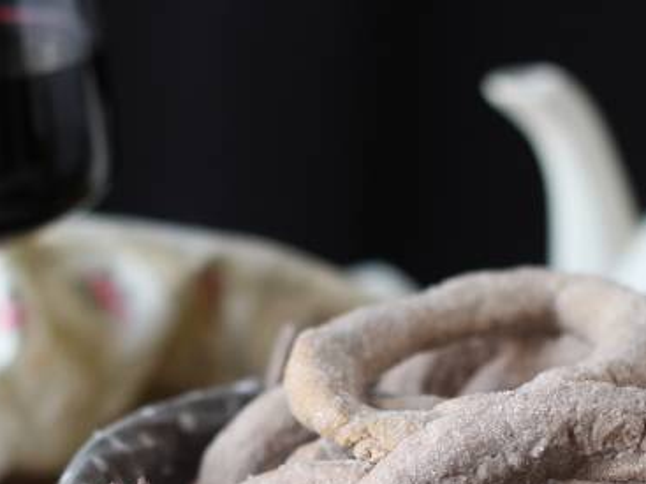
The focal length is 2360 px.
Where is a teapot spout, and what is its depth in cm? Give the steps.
Location: (569, 164)
Opposite edges: (527, 66), (611, 268)
Size in the image = sqrt((611 - 527)^2 + (268 - 66)^2) = 219 px
Actual size: about 6.3 cm
Depth = focal length * actual size / size in the image = 2360 * 6.3 / 219 = 67.9 cm
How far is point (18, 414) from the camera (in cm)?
64.2
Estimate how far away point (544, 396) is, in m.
0.405
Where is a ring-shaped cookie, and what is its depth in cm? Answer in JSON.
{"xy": [541, 453], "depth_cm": 40.1}
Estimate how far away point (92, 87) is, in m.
0.597
